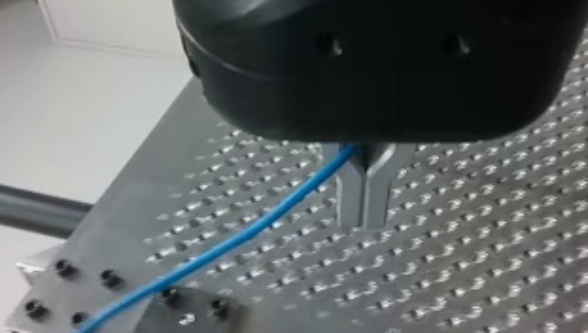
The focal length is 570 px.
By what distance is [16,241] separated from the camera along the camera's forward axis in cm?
130.8

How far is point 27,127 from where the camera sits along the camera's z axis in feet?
5.097

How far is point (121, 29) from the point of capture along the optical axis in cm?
171.7

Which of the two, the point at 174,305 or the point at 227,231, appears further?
the point at 227,231

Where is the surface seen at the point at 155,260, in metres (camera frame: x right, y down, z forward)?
(-0.085, 0.058, 0.357)

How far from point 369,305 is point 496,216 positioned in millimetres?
110

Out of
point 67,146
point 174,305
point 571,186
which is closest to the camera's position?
point 174,305

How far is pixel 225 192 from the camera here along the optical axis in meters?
0.399

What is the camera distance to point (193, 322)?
1.047ft

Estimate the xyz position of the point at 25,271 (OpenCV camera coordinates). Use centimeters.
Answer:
(-17.3, 6.8, 37.9)

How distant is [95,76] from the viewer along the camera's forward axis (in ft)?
5.573

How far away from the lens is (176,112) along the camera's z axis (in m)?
0.466

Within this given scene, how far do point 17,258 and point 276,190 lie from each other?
3.490ft

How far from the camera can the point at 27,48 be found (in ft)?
5.990

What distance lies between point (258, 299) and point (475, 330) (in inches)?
4.88

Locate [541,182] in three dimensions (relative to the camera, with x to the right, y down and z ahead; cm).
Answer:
(17.1, 1.1, 39.1)

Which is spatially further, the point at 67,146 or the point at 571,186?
the point at 67,146

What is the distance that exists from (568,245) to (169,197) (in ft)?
0.859

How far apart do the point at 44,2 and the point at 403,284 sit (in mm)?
1700

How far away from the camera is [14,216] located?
43.6cm

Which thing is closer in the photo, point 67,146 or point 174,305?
point 174,305

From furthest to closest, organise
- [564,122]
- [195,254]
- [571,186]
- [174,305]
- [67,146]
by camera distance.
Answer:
1. [67,146]
2. [564,122]
3. [571,186]
4. [195,254]
5. [174,305]

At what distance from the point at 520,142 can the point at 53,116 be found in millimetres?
1420
